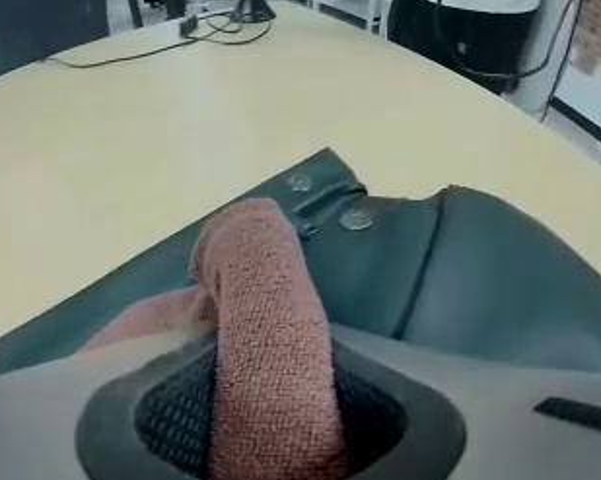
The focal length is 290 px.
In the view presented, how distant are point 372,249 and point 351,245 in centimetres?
1.1

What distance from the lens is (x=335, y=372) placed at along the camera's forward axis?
8.3 centimetres

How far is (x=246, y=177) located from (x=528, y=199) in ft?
0.792

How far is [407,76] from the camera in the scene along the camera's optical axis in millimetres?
342

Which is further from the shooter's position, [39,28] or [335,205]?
[39,28]

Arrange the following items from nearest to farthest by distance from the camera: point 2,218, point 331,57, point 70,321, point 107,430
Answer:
point 107,430 → point 70,321 → point 2,218 → point 331,57

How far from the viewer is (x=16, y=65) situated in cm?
38.6

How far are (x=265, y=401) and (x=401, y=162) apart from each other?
22.3 cm

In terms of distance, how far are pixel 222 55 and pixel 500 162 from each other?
0.382m

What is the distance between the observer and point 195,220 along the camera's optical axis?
7.77 inches

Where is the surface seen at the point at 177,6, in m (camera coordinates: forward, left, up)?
(2.020, 1.108, 2.141)

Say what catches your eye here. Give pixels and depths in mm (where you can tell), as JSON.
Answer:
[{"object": "backpack", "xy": [514, 269]}, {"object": "cloth", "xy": [265, 346], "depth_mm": 79}]

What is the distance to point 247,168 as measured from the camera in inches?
9.08

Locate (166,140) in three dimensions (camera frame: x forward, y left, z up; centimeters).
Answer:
(24.7, 12.7, 9.1)

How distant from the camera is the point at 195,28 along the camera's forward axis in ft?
1.421

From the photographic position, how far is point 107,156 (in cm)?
23.2

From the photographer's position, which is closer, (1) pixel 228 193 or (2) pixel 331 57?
(1) pixel 228 193

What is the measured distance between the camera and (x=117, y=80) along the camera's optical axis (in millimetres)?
319
